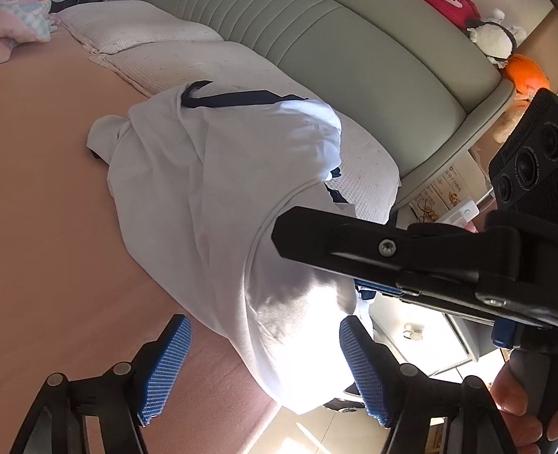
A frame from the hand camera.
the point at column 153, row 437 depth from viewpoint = 114 mm
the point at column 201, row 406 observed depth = 150 mm
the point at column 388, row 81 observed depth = 545 mm
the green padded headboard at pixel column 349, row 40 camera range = 534 mm
